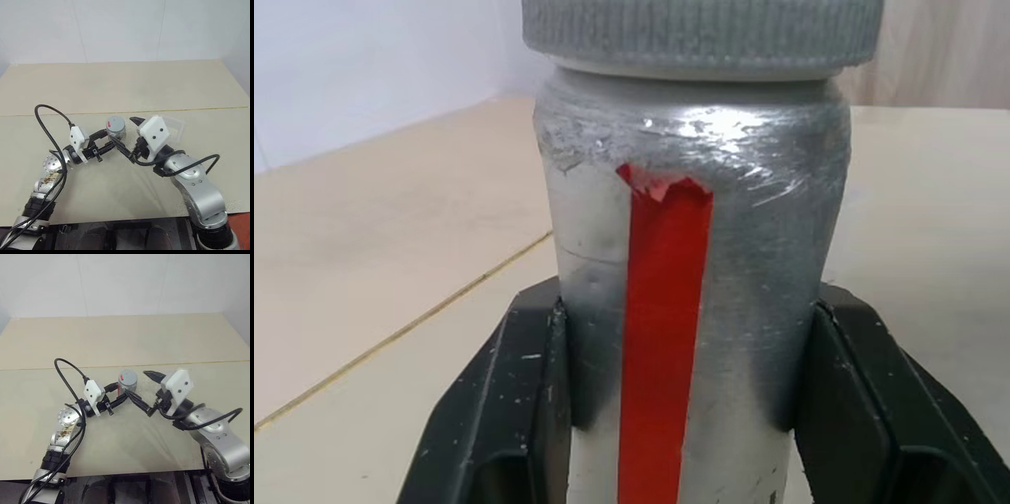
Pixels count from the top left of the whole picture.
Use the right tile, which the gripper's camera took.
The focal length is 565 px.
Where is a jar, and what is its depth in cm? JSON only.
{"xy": [693, 342], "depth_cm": 6.9}
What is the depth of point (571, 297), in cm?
7.9
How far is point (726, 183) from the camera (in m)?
0.06
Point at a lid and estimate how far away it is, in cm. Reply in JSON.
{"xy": [703, 16], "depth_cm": 5.8}
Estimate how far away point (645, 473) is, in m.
0.08
